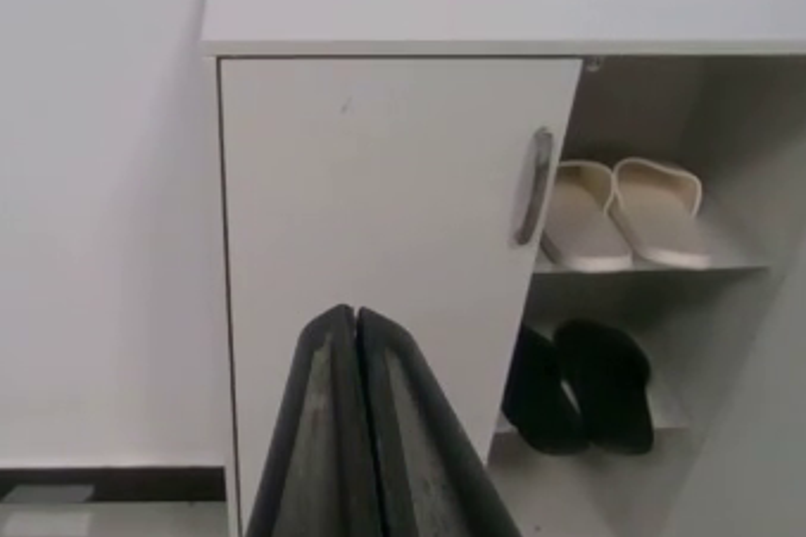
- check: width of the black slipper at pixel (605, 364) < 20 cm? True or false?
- True.
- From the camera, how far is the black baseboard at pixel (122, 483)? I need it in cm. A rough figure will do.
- Around 111 cm.
